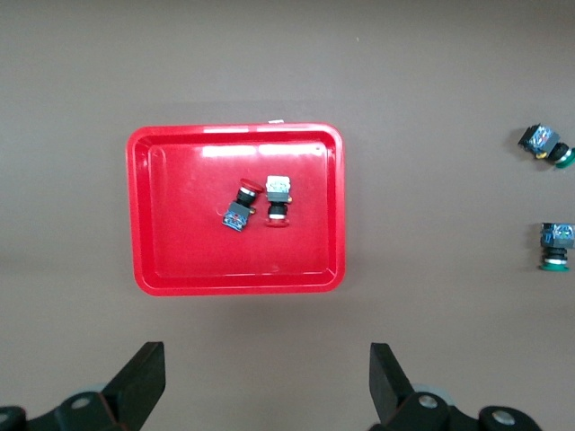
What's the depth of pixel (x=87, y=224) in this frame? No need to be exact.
56 cm

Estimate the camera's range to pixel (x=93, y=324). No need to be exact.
58 cm

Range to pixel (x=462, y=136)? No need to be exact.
56 cm

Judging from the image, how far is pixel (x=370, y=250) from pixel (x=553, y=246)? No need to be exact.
29 cm

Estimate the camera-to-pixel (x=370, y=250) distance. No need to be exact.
57 cm

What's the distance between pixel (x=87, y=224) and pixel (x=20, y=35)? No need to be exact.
31 cm

